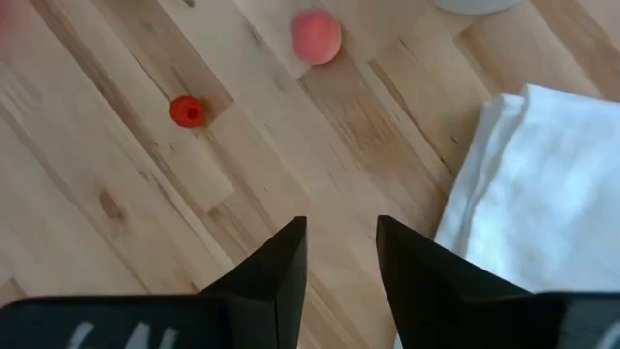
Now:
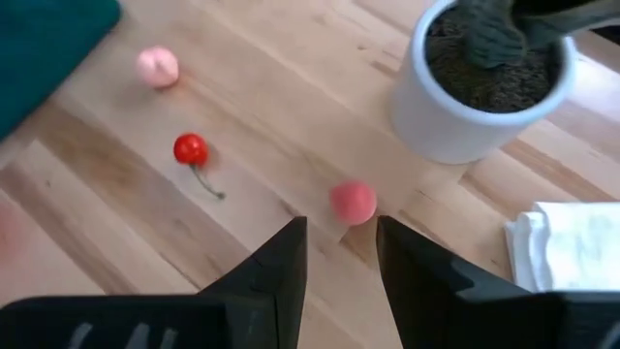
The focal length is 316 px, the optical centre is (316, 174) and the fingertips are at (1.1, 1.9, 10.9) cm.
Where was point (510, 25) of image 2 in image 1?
out of view
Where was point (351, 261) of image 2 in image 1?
[306, 100]
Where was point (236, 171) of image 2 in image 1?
out of view
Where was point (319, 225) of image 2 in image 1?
[279, 56]
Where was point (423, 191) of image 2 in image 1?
[407, 43]
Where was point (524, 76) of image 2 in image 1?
out of view
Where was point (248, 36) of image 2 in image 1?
out of view
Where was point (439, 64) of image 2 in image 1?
out of view
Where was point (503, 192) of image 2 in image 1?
[502, 62]
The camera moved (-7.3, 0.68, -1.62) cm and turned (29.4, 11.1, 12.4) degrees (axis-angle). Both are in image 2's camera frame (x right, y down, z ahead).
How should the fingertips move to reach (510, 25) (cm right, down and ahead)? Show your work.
Same point in image 1: out of view, so can't triangulate
Depth by eye ≈ 13.4 cm
Right of the camera = (x - centre x) × depth / focal length = (510 - 316) × 13.4 / 316 = 8.2 cm
Down from the camera = (y - centre y) × depth / focal length = (25 - 174) × 13.4 / 316 = -6.3 cm
Offset = (right, down, depth) - fingertips = (8.2, -6.3, 13.4) - (1.1, 1.9, 10.9) = (7.1, -8.2, 2.5) cm
Would the fingertips close on that exact spot? no
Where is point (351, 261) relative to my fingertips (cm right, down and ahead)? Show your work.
Same point in image 1: (306, 100)
Lens distortion: small
Without the rotation = (306, 100) rotated by (-29.4, -11.1, -12.4) degrees = (244, 277)
Parallax in x = 244 - 351 = -107 px
Pixels from centre = 244 - 316 = -72 px
Depth = (focal length × move right - pixels from centre × move ahead) / parallax = (316 × (-7.3) - (-72) × (-1.62)) / (-107) = (-2306.8 - 116.64) / (-107) = -2423.44 / (-107) = 22.6 cm
Right of the camera = (x - centre x) × depth / focal length = (351 - 316) × 22.6 / 316 = 2.5 cm
Down from the camera = (y - centre y) × depth / focal length = (261 - 174) × 22.6 / 316 = 6.2 cm
Offset = (right, down, depth) - fingertips = (2.5, 6.2, 22.6) - (1.1, 1.9, 10.9) = (1.4, 4.3, 11.7) cm
Would the fingertips close on that exact spot? no
